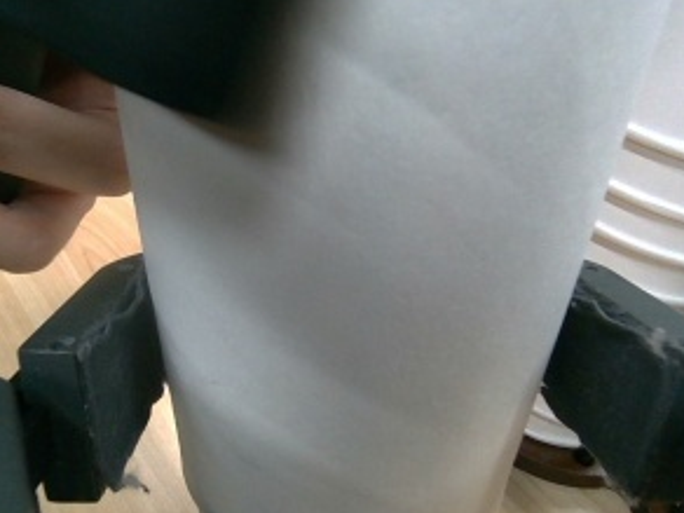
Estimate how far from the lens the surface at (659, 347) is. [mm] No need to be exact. 69 mm
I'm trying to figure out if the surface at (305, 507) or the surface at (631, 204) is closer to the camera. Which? The surface at (305, 507)
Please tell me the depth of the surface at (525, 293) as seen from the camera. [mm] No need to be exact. 62 mm
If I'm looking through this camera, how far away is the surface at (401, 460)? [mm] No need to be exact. 71 mm
